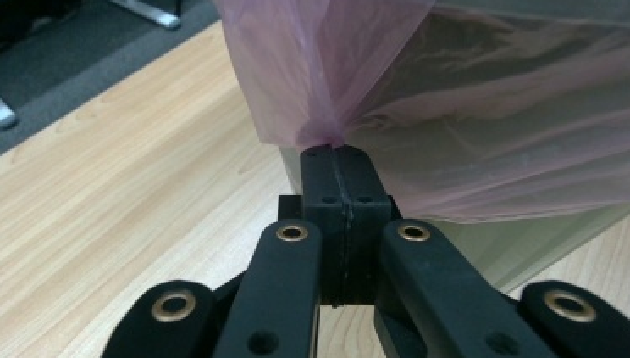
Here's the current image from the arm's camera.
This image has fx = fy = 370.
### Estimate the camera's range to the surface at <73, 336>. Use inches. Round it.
Estimated at 8 in.

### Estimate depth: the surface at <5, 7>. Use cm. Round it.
Approximately 157 cm.

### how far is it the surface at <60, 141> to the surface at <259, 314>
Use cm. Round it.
Roughly 34 cm in a straight line.

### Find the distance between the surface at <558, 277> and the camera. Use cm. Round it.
23 cm, roughly.

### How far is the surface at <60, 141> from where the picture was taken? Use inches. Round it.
I'd estimate 12 in.

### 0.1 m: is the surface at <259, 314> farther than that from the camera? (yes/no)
No.

